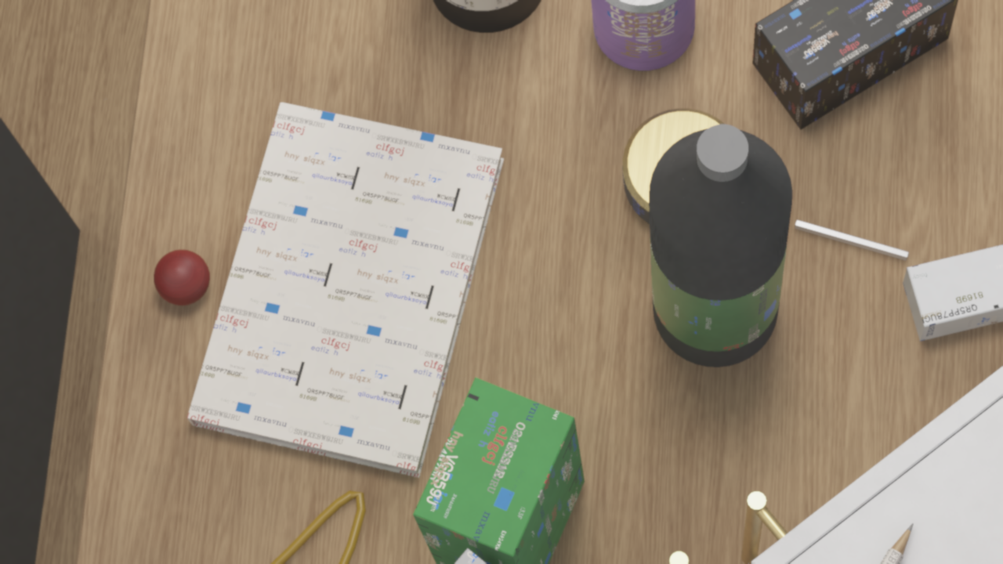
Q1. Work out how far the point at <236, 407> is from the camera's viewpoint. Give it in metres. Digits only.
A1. 1.71

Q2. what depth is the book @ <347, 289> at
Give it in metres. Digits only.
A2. 1.73

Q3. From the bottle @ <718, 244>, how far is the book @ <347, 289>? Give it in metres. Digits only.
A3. 0.34

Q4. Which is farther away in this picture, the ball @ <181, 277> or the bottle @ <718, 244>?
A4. ball

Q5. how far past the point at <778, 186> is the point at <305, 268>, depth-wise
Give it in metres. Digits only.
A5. 0.25

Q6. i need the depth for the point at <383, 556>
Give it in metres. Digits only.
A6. 1.69

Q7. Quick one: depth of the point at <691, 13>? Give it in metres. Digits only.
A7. 1.74

